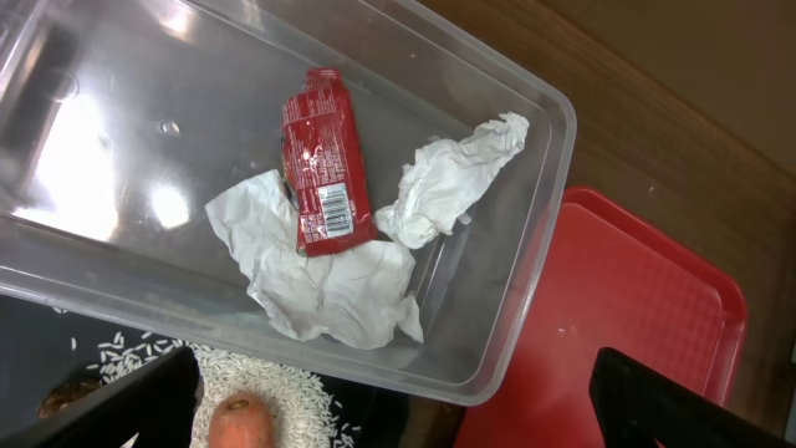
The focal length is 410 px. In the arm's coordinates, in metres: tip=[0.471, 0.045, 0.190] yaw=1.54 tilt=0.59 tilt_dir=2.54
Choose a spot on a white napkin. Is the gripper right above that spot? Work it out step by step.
White napkin: pixel (332, 294)
Going straight down, the gripper lands at: (305, 288)
Error right in the image ≈ 0.018 m
Error up in the image ≈ -0.004 m
Image right, in the arm's axes = (cos(yaw), sin(yaw)) = (cos(1.54), sin(1.54)) = (0.031, 1.000)
Image up, in the arm's axes = (-sin(yaw), cos(yaw)) = (-1.000, 0.031)
Move = error right × image right + error up × image up = 0.018 × (0.031, 1.000) + (-0.004) × (-1.000, 0.031) = (0.005, 0.018) m
Target = tip + move = (0.471, 0.045) + (0.005, 0.018) = (0.476, 0.063) m
Length of the move = √(0.005² + 0.018²) = 0.019 m
Lined up (within 0.02 m)? 0.019 < 0.02, so yes
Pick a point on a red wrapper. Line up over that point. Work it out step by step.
Red wrapper: pixel (321, 157)
Going straight down, the gripper lands at: (305, 288)
Error right in the image ≈ 0.008 m
Error up in the image ≈ 0.081 m
Image right, in the arm's axes = (cos(yaw), sin(yaw)) = (cos(1.54), sin(1.54)) = (0.031, 1.000)
Image up, in the arm's axes = (-sin(yaw), cos(yaw)) = (-1.000, 0.031)
Move = error right × image right + error up × image up = 0.008 × (0.031, 1.000) + 0.081 × (-1.000, 0.031) = (-0.081, 0.011) m
Target = tip + move = (0.471, 0.045) + (-0.081, 0.011) = (0.390, 0.056) m
Length of the move = √((-0.081)² + 0.011²) = 0.082 m
Lined up to begin with (within 0.02 m)? 0.082 ≥ 0.02, so no
